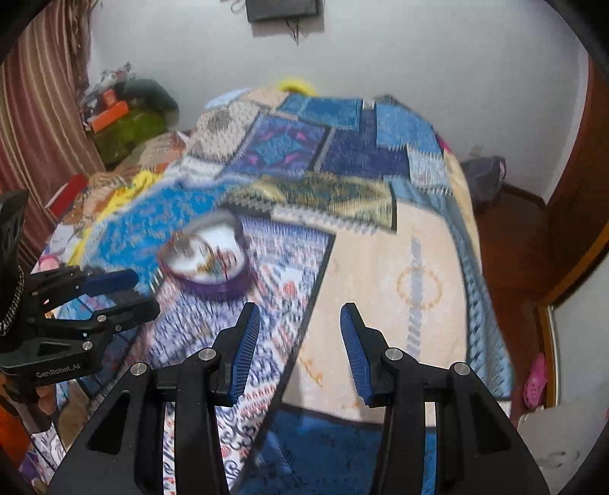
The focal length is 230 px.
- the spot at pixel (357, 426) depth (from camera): 139 mm
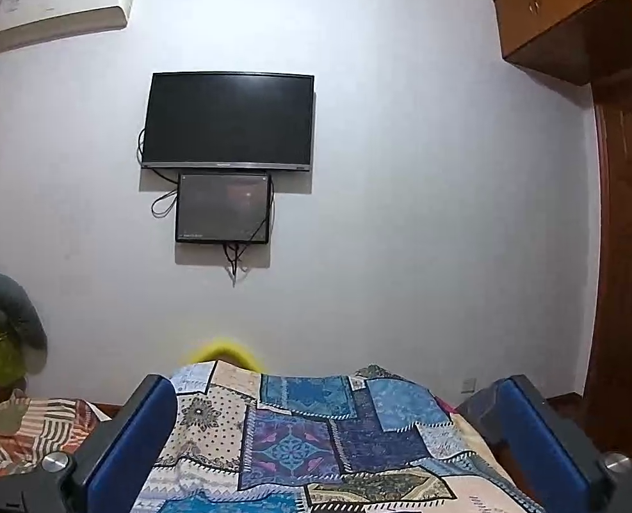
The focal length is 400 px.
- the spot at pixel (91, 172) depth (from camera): 1564 mm
